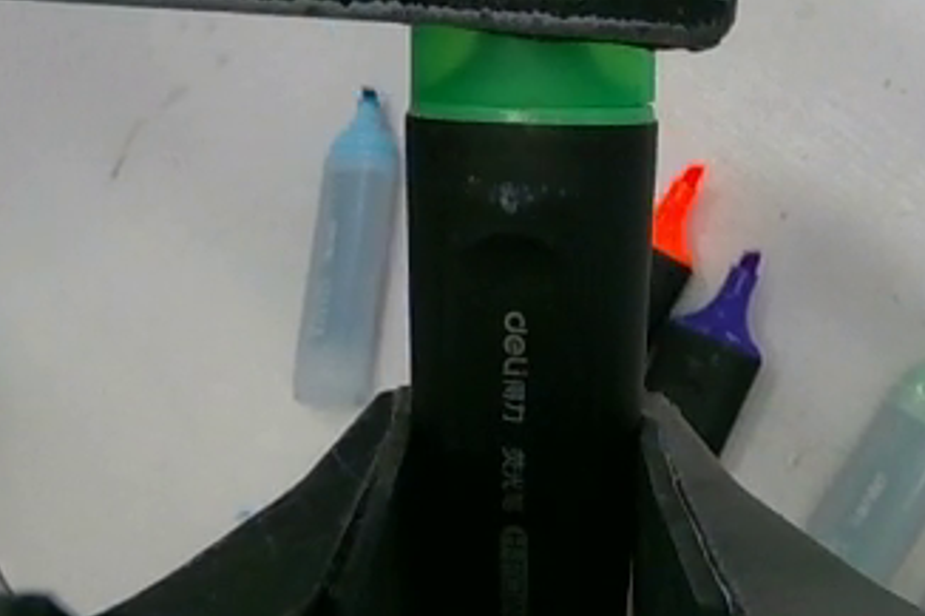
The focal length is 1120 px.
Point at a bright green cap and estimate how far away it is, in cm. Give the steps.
Location: (469, 78)
Edge pixels: (412, 70), (654, 94)
Size in pixels = sqrt((654 - 412)^2 + (94 - 70)^2) = 243 px
Real size: about 2.5 cm
Distance from the camera = focal length * real size / size in pixels = 1120 * 2.5 / 243 = 11.5 cm
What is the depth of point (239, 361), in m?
0.357
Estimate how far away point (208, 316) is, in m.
0.366
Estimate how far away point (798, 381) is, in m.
0.295
